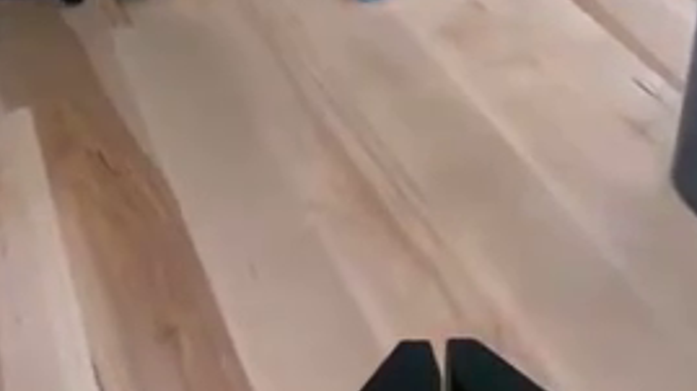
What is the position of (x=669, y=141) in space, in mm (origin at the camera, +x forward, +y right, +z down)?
(349, 134, -22)

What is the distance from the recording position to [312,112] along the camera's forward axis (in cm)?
36.6

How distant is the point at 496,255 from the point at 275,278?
0.261ft

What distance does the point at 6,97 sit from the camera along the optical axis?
37.4cm

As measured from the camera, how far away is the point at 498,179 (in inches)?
13.11

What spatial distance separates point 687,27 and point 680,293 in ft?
0.585

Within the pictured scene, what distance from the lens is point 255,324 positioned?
0.919 feet

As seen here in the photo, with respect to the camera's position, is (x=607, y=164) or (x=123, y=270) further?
(x=607, y=164)

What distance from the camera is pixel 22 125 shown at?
358 mm

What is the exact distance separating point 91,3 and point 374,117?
16.9 centimetres

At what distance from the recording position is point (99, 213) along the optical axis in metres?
0.319

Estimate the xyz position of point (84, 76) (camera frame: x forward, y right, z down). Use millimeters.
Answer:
(385, -120, -54)

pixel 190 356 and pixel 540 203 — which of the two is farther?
pixel 540 203

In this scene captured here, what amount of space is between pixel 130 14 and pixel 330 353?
233mm

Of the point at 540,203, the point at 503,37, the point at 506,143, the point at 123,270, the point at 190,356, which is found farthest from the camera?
the point at 503,37

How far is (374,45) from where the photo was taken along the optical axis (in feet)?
1.324

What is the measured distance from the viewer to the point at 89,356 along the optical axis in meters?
0.270

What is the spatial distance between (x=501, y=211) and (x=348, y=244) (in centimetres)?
6.1

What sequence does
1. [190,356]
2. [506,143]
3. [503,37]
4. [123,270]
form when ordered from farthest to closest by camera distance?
[503,37] → [506,143] → [123,270] → [190,356]

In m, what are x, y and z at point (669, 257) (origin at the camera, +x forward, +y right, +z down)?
(0.302, 0.116, 0.023)

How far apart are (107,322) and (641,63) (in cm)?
26.4

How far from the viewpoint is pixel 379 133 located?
13.99 inches

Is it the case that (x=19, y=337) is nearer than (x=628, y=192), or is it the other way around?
(x=19, y=337)
